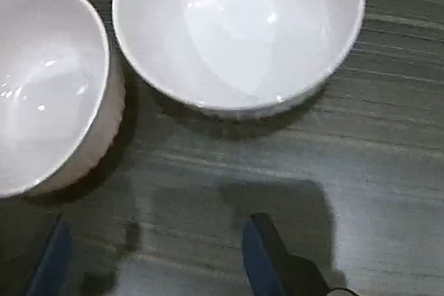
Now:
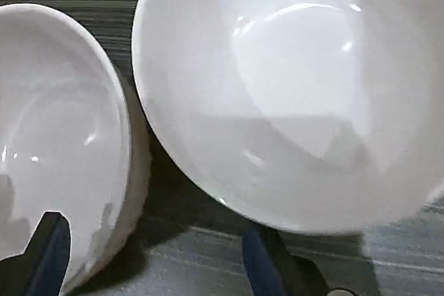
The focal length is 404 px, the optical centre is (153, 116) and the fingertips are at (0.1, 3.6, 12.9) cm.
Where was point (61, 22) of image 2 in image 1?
out of view
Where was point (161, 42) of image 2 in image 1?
[133, 14]
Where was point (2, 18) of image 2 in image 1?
out of view
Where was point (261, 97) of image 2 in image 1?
[206, 54]
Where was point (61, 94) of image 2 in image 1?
[61, 61]
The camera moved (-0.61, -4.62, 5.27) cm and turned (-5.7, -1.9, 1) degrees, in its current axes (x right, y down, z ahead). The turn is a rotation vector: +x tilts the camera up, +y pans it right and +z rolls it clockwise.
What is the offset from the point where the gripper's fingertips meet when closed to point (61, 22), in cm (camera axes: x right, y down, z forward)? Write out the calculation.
Same point in image 1: out of view, so can't triangulate
Depth by eye ≈ 12.9 cm
Right of the camera = (x - centre x) × depth / focal length = (61 - 153) × 12.9 / 404 = -2.9 cm
Down from the camera = (y - centre y) × depth / focal length = (22 - 116) × 12.9 / 404 = -3.0 cm
From the fingertips = (right, down, depth) - fingertips = (-2.9, -3.0, 12.9) - (0.1, 3.6, 12.9) = (-3.0, -6.6, 0.0) cm
Between the fingers? no
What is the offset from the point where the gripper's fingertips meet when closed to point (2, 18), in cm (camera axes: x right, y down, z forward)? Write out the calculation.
Same point in image 1: out of view, so can't triangulate
Depth by eye ≈ 14.1 cm
Right of the camera ≈ -5.7 cm
Down from the camera ≈ -3.7 cm
From the fingertips = (right, down, depth) - fingertips = (-5.7, -3.7, 14.1) - (0.1, 3.6, 12.9) = (-5.8, -7.3, 1.2) cm
Between the fingers? no
